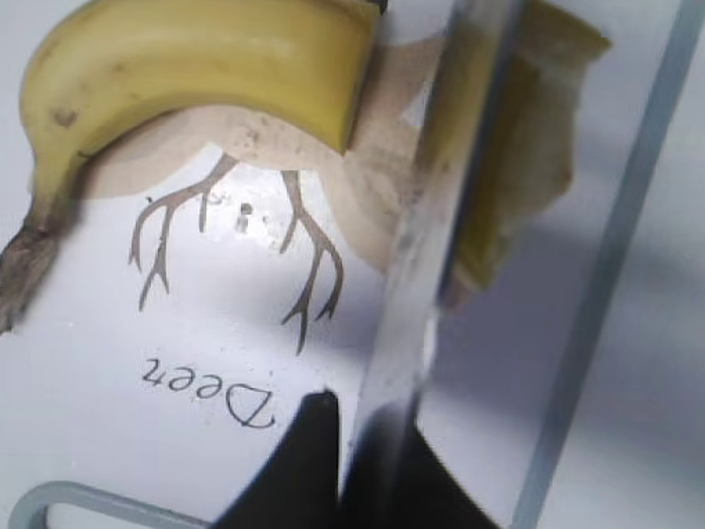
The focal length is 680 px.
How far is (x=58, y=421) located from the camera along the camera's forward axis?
22.4 cm

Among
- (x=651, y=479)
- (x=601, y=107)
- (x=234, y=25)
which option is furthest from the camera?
(x=651, y=479)

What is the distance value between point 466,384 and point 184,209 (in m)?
0.10

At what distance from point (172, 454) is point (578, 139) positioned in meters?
0.16

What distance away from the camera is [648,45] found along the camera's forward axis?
0.20 meters

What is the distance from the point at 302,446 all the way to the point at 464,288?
12.1 centimetres

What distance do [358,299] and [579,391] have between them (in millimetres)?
76

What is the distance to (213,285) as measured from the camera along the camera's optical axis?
214 millimetres

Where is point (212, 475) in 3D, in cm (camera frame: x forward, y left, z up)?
(22.4, 4.6, -7.0)

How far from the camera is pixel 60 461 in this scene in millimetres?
226

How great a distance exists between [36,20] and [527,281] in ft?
0.55

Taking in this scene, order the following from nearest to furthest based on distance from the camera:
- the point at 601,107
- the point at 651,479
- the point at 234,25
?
1. the point at 234,25
2. the point at 601,107
3. the point at 651,479

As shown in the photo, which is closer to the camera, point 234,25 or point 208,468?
point 234,25

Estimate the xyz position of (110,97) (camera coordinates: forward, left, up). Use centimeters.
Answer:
(18.0, 6.5, 4.4)

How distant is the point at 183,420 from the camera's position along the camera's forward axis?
22.2 centimetres

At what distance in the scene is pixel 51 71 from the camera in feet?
0.59

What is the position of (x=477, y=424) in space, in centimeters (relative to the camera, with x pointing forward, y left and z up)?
(21.8, -4.0, -5.1)

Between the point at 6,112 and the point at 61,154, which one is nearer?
the point at 61,154

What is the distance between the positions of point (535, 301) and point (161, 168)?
123 millimetres

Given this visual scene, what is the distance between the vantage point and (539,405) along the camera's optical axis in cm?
21.7

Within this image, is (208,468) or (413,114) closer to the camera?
(413,114)

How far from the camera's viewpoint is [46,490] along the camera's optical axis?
8.92 inches

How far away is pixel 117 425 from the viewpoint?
8.79 inches
